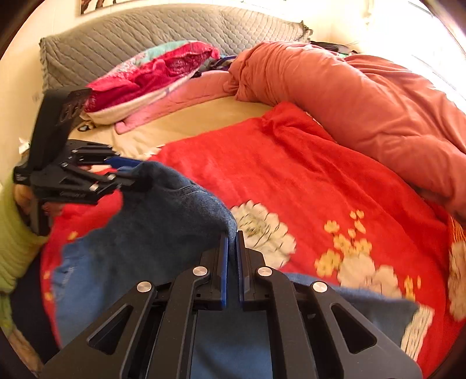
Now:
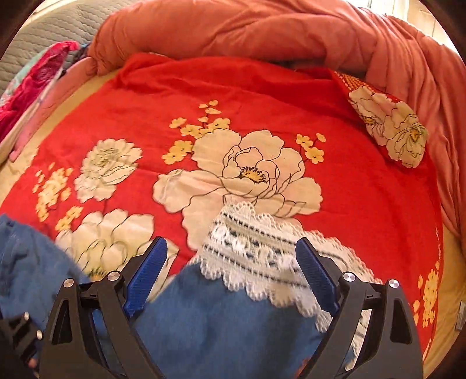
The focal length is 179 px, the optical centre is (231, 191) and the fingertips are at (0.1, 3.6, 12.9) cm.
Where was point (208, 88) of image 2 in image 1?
[359, 194]
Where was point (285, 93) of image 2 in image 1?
[412, 228]
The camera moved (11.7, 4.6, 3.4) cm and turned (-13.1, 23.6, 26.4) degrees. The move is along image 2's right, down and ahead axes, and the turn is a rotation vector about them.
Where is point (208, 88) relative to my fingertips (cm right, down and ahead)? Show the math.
Same point in image 1: (359, 194)
Lens distortion: too large to triangulate
Depth ≈ 27.7 cm
Right of the camera ≈ -4.0 cm
Down from the camera ≈ -18.3 cm
Offset = (right, down, depth) − fingertips = (-4.0, -18.3, 27.7) − (0.1, 3.6, 12.9) = (-4.1, -21.9, 14.8) cm
Between the fingers? no
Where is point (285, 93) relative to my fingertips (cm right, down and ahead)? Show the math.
Same point in image 1: (412, 228)
Lens distortion: large, but it has little effect on this depth
With the camera's turn undone = (412, 228) rotated by (13.1, -23.6, -26.4) degrees = (296, 133)
Disparity in y = 133 − 93 = 40 px
Pixels from centre = 133 − 191 = -58 px
Depth = (focal length × move down − pixels from centre × move ahead) ÷ disparity = (179 × 4.6 − (-58) × 3.4) ÷ 40 = (823.4 − (-197.2)) ÷ 40 = 1020.6 ÷ 40 = 25.5 cm
Right of the camera ≈ 9.0 cm
Down from the camera ≈ -16.2 cm
Offset = (right, down, depth) − fingertips = (9.0, -16.2, 25.5) − (0.1, 3.6, 12.9) = (8.9, -19.8, 12.6) cm
Between the fingers? no
